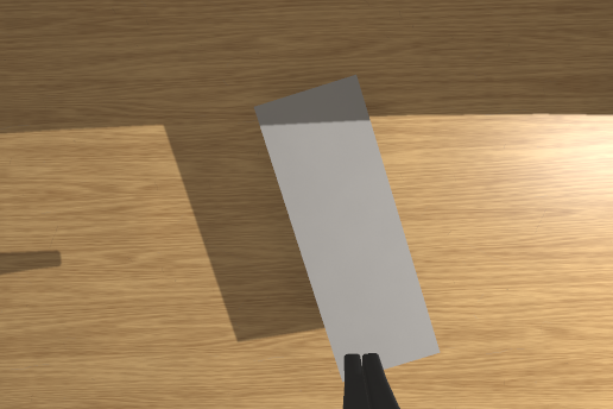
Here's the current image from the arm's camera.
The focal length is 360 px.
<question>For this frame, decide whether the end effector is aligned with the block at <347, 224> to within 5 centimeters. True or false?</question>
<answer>true</answer>
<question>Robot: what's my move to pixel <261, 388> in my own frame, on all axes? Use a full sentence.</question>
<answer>The three-part move needed to put the fingertips on pixel <261, 388> is 5.7 centimeters left, 11.5 centimeters down and 14.4 centimeters forward.</answer>
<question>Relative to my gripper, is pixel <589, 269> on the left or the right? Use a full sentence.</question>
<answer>The side of the gripper that pixel <589, 269> is on is the right.</answer>
